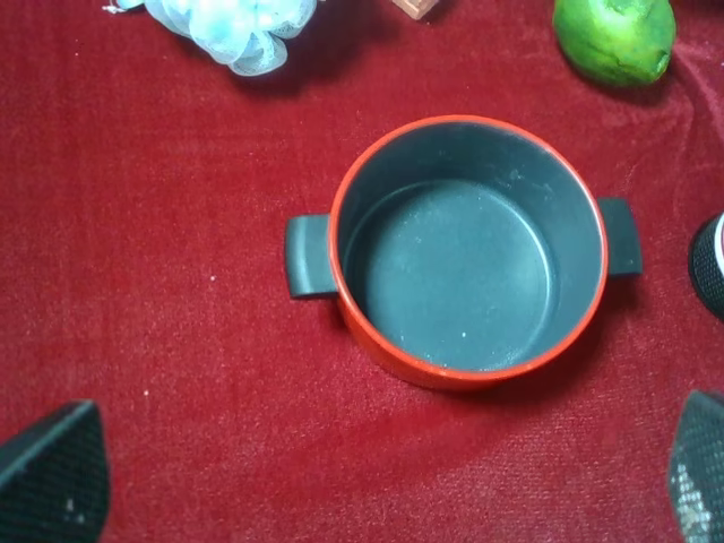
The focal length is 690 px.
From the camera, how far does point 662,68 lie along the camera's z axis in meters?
0.430

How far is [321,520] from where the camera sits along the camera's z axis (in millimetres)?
377

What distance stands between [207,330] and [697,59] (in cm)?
37.4

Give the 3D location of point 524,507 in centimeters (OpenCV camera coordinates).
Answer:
(9.1, 13.3, 38.5)

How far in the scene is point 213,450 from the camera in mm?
384

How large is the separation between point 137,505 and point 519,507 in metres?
0.209

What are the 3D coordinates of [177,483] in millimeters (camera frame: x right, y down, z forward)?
(-100, 117, 378)

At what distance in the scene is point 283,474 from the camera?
38.2cm

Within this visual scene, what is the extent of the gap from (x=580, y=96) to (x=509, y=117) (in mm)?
51

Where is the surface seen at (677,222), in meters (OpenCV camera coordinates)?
(0.201, -0.029, 0.441)

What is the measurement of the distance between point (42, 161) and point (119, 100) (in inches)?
2.40

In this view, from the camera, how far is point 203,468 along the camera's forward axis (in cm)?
38.1

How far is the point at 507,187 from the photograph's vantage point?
1.386ft

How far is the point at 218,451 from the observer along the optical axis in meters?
0.384

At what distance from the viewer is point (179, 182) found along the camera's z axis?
0.430 meters

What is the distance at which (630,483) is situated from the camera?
0.392m

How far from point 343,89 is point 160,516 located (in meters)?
0.282

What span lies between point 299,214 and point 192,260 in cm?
7.0
